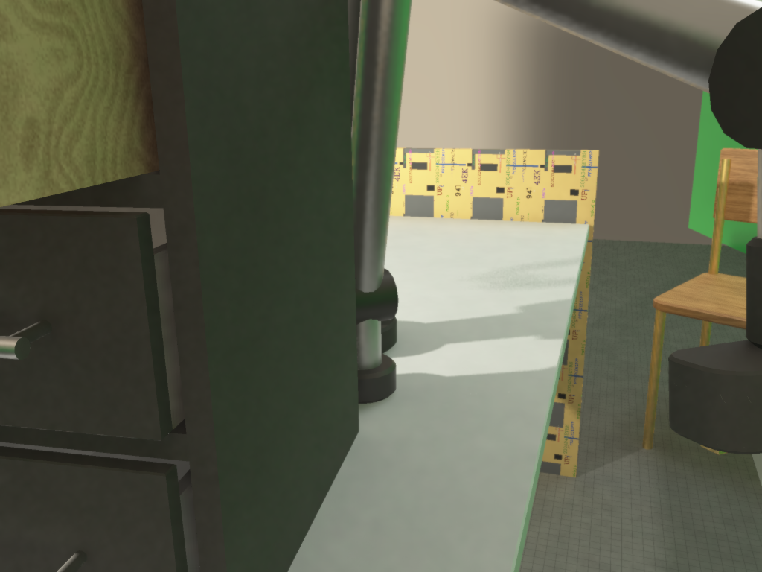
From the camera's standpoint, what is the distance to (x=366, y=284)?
74.5 centimetres

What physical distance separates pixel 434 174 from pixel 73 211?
1.522 metres

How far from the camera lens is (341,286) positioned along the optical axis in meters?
0.620

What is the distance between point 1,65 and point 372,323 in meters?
0.545

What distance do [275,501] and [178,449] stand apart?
0.115 meters

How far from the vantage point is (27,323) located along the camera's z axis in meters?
0.369

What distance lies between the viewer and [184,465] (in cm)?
61.7

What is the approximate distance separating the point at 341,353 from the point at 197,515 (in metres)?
0.255

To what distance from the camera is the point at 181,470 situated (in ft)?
1.996

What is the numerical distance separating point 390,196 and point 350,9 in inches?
9.88

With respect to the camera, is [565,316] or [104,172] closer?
[104,172]

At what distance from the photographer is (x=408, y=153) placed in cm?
182.9

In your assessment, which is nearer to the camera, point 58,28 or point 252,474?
point 58,28

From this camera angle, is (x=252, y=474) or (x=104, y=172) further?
(x=252, y=474)

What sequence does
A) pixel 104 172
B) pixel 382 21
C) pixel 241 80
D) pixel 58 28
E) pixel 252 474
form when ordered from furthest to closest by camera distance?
pixel 382 21 → pixel 252 474 → pixel 241 80 → pixel 104 172 → pixel 58 28

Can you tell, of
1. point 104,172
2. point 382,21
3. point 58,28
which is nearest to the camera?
point 58,28

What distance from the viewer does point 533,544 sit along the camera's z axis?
1652 mm

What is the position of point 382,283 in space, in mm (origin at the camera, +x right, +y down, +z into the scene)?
(2, -3, 762)

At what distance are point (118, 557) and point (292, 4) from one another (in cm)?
36.3

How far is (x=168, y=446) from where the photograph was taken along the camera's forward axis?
386mm

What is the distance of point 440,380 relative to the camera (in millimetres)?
832

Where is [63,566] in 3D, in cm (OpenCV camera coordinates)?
(-17.8, 15.7, 39.2)

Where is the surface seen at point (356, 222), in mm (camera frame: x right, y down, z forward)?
(-26, -65, 714)
